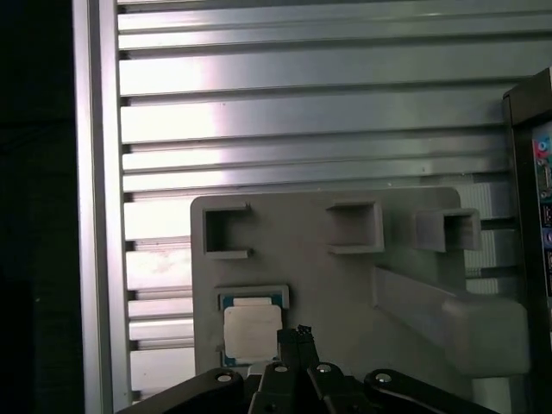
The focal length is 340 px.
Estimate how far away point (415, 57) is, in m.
0.288
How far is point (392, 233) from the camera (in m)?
0.274
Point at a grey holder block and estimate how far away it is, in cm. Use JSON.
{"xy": [453, 230], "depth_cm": 25.5}
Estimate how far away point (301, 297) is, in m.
0.270
